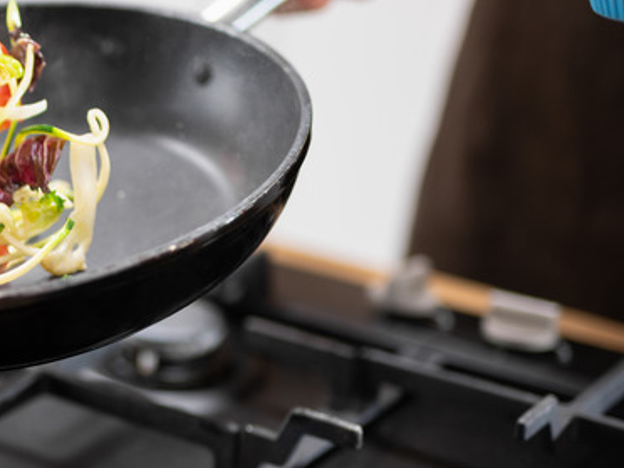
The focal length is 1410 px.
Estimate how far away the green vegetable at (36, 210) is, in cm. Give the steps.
Opposite edges: (11, 206), (68, 206)
True size ≈ 2.9 cm
Size in pixels = 68 − 11 = 57 px
Distance = focal length × true size / size in pixels = 1410 × 2.9 / 57 = 71.7 cm
